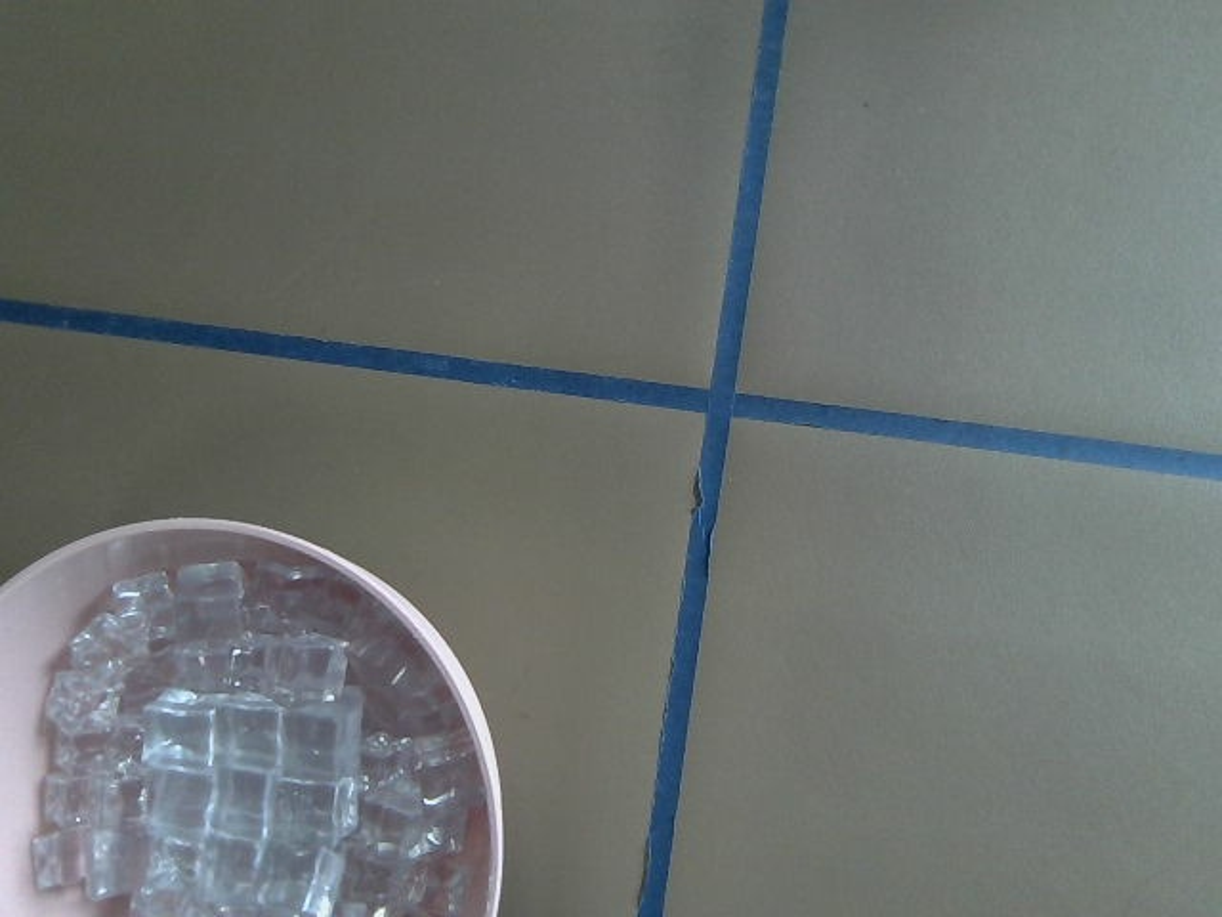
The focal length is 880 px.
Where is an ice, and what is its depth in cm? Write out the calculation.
Location: (58, 851)
Endpoints: (32, 861), (85, 854)
Span in the image = sqrt((85 - 32)^2 + (861 - 854)^2) = 53 px
Actual span ≈ 2.0 cm
Depth = focal length * actual span / span in the image = 880 * 2.0 / 53 = 33.2 cm
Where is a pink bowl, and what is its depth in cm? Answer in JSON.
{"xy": [44, 600], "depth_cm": 30.2}
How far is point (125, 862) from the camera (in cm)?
32.3
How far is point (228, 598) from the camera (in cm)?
32.9
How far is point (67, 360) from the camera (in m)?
0.391
